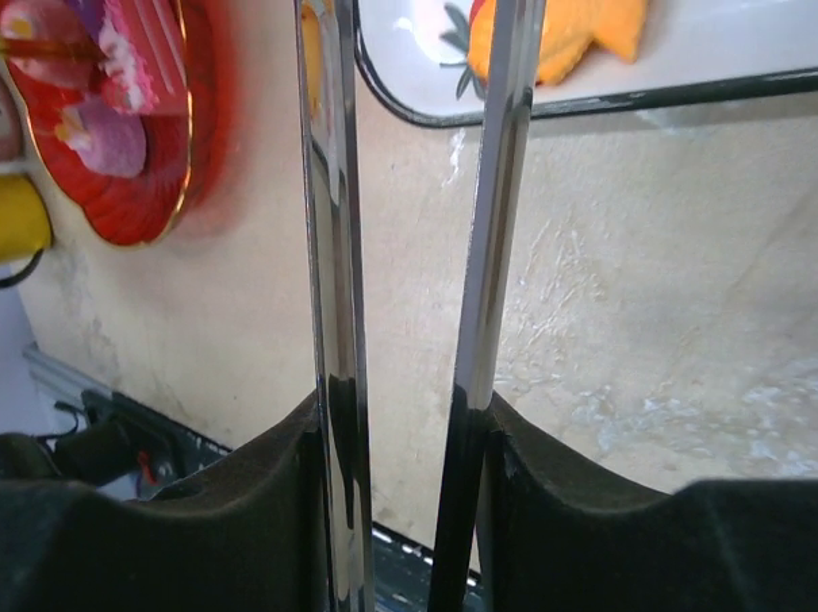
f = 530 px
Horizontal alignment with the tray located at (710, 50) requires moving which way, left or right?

right

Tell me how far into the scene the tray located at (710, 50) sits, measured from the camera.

151 millimetres

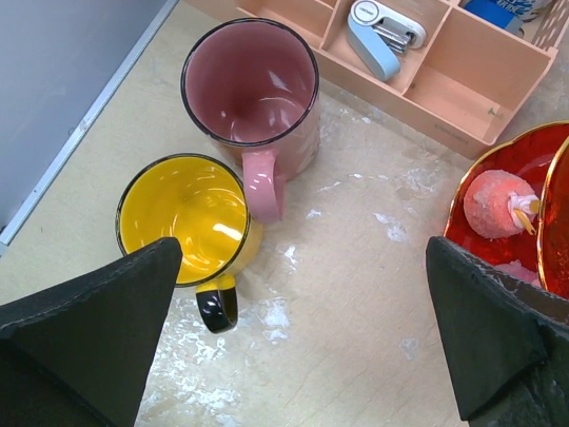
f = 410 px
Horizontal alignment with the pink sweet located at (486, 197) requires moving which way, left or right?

right

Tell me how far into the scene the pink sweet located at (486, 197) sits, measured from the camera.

307 millimetres

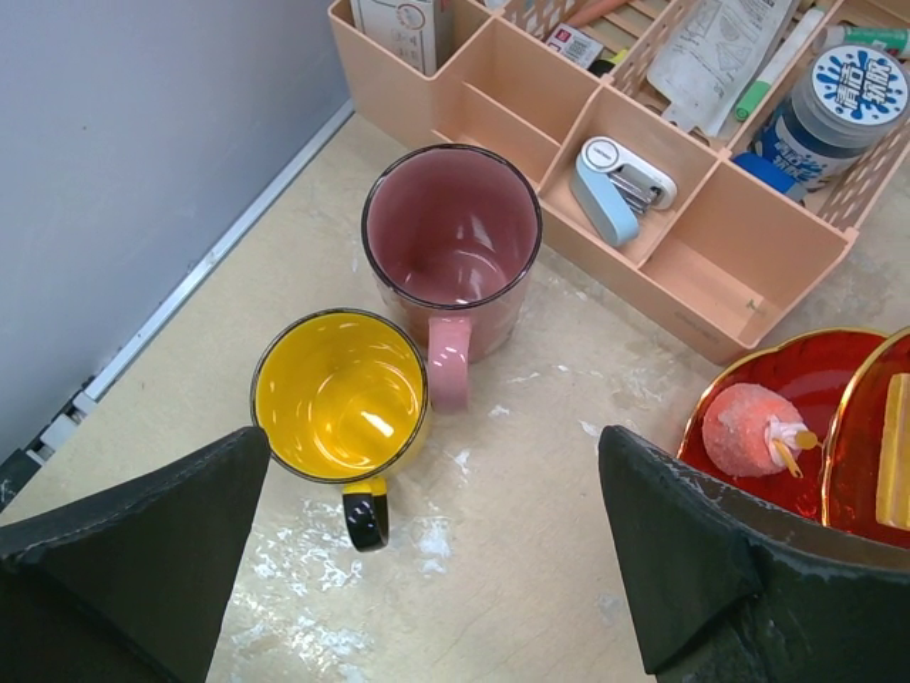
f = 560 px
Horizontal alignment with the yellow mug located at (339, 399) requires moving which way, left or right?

left

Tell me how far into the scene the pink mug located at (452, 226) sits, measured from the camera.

339 millimetres

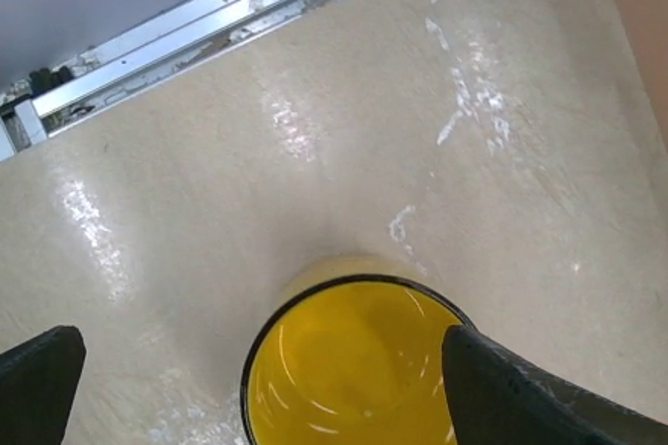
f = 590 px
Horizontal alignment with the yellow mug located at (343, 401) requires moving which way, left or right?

right

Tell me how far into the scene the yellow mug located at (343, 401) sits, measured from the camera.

284 millimetres

